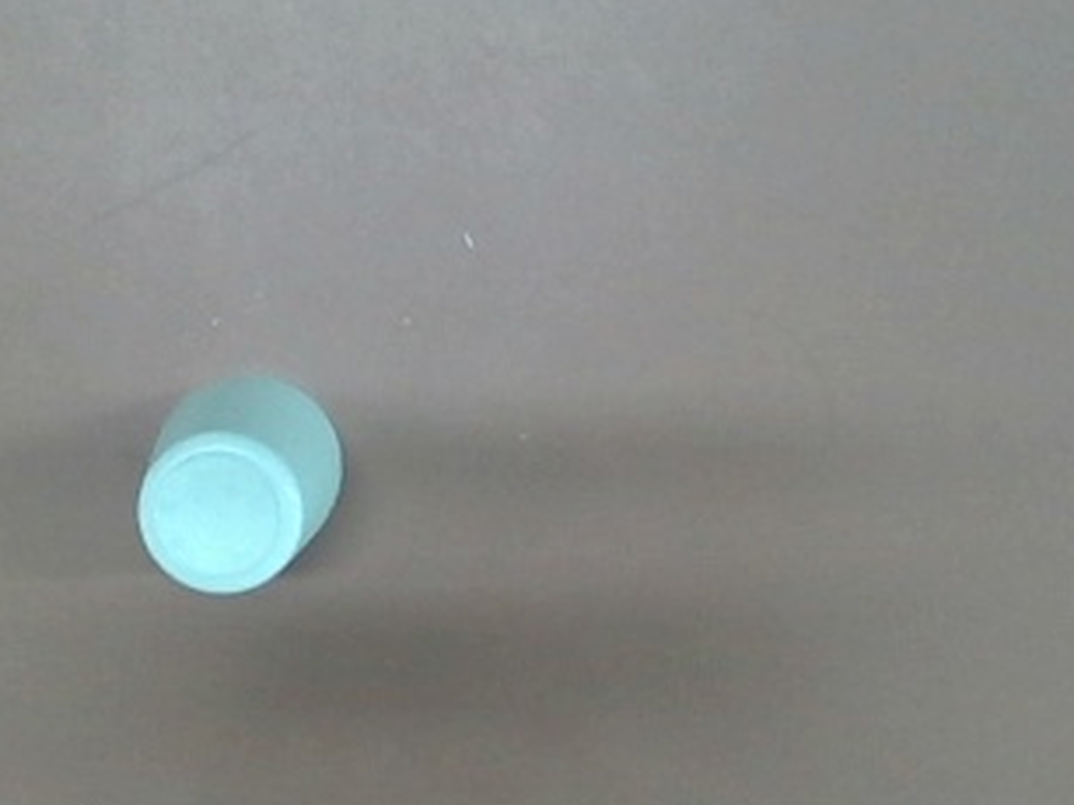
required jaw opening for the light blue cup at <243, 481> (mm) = 63
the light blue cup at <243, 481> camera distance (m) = 0.457
